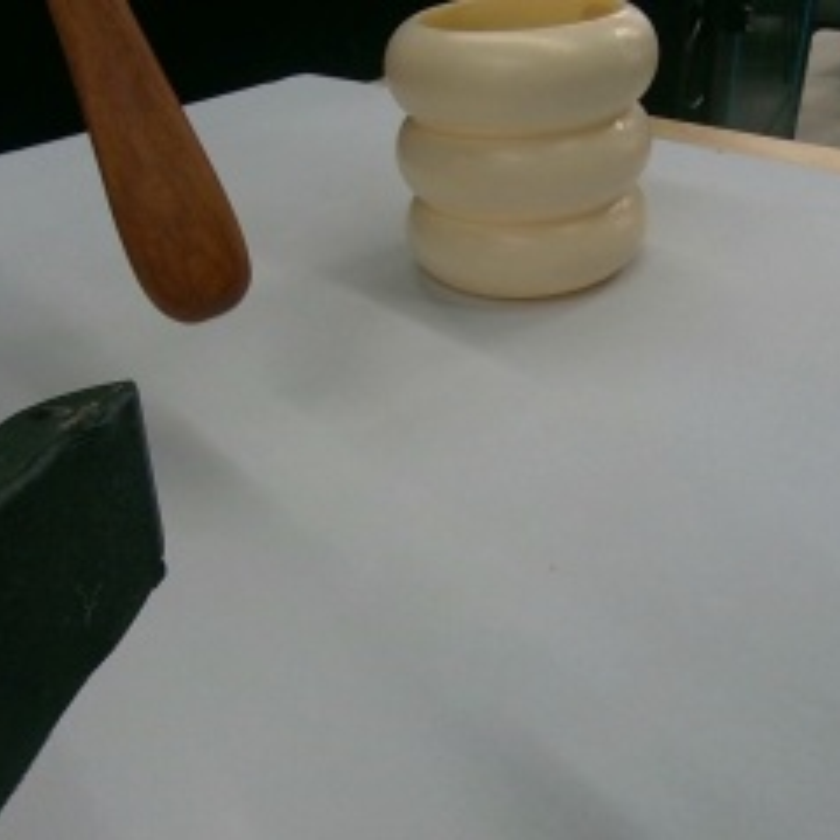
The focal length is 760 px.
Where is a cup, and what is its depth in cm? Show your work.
Pixel: (523, 145)
Opposite edges: (397, 150), (649, 150)
Size in the image = 649 - 397 = 252 px
Real size: about 9.6 cm
Distance from the camera = focal length * real size / size in the image = 760 * 9.6 / 252 = 29.0 cm
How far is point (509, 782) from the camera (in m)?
0.15
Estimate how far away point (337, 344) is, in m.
0.29
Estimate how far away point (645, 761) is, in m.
0.15
